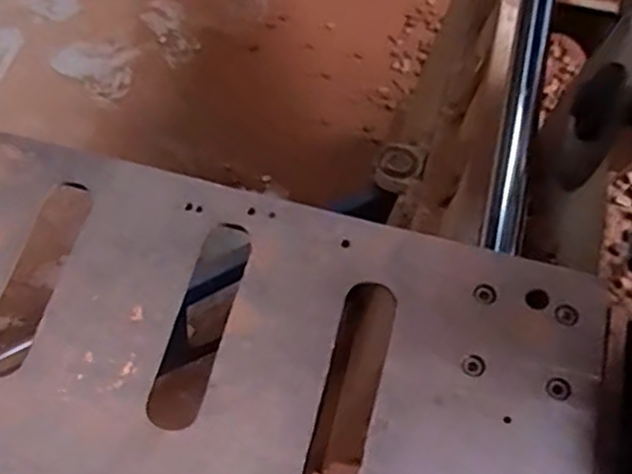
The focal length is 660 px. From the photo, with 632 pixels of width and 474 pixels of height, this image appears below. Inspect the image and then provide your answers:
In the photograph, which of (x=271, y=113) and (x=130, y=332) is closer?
(x=130, y=332)

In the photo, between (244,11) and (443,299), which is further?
(244,11)

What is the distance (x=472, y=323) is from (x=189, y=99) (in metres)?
1.26

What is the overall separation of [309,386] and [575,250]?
2.643 feet

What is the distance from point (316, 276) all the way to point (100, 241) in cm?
18.5

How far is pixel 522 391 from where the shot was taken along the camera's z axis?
0.54m

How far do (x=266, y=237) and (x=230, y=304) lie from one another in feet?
0.23

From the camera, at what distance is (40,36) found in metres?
1.71

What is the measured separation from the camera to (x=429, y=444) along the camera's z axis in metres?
0.50

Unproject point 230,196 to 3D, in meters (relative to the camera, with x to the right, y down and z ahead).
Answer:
(-0.077, -0.035, 0.592)

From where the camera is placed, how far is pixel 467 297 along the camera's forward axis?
0.57 m

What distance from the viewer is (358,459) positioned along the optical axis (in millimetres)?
487

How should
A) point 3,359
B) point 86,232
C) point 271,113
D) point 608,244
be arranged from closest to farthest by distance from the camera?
point 3,359 < point 86,232 < point 608,244 < point 271,113

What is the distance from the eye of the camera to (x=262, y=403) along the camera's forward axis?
1.642 ft

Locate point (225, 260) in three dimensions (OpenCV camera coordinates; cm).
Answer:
(-7.7, 2.1, 55.6)

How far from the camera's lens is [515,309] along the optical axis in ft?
1.88

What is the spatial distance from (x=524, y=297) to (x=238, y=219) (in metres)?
0.24

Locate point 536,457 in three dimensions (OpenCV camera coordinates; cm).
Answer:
(16.0, 16.4, 50.7)

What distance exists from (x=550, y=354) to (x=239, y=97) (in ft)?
4.16

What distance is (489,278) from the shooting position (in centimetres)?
58.4

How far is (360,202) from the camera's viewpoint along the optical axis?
969mm

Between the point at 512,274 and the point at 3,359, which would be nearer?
the point at 3,359

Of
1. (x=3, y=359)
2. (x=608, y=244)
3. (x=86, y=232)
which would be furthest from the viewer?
(x=608, y=244)
